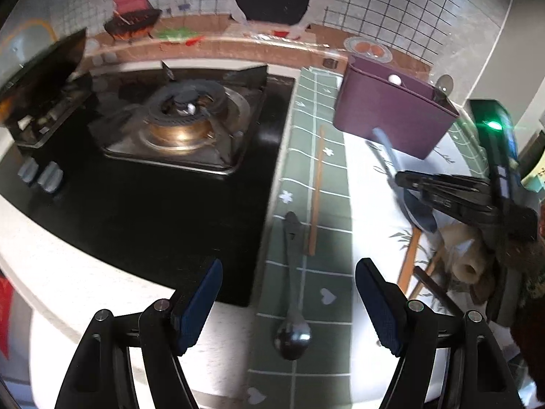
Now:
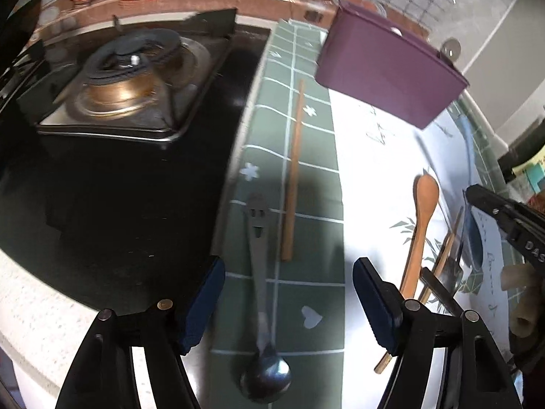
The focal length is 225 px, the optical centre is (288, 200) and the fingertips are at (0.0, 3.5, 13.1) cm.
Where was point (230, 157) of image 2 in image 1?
[271, 186]
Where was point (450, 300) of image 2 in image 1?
[443, 295]
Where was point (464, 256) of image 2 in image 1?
[455, 261]
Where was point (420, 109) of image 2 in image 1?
[419, 142]
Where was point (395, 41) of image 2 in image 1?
[394, 91]
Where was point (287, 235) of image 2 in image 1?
[312, 239]
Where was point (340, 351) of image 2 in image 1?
[349, 324]
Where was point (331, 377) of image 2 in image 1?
[342, 343]
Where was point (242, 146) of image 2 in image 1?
[279, 179]
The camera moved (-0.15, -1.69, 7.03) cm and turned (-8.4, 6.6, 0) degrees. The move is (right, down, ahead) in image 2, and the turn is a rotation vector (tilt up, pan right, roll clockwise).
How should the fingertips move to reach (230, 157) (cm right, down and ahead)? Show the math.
Same point in image 1: (271, 186)
Lens distortion: too large to triangulate
Depth by eye ≈ 16.2 cm
Right of the camera ≈ -4.3 cm
Down from the camera ≈ -3.2 cm
Offset = (right, down, depth) − fingertips = (-4.3, -3.2, 16.2) − (0.0, 3.5, 13.1) = (-4.3, -6.7, 3.1) cm
Between the fingers? no
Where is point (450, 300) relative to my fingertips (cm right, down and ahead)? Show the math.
Same point in image 1: (443, 295)
Lens distortion: too large to triangulate
Depth by eye ≈ 14.9 cm
Right of the camera ≈ 14.7 cm
Down from the camera ≈ 9.1 cm
Offset = (right, down, depth) − fingertips = (14.7, 9.1, 14.9) − (0.0, 3.5, 13.1) = (14.7, 5.6, 1.8) cm
Between the fingers? no
